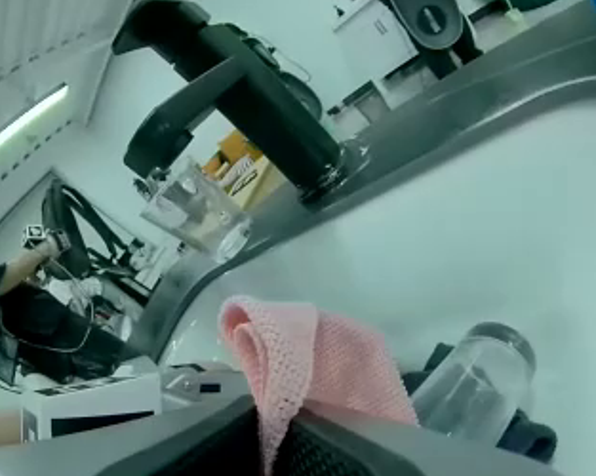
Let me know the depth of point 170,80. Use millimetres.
3292mm.
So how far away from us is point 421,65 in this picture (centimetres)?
242.2cm.
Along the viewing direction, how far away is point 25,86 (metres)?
1.955m.
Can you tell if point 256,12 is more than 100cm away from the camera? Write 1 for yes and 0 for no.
1
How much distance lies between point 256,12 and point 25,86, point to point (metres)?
2.526m.
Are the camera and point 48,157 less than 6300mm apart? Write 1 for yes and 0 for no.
1
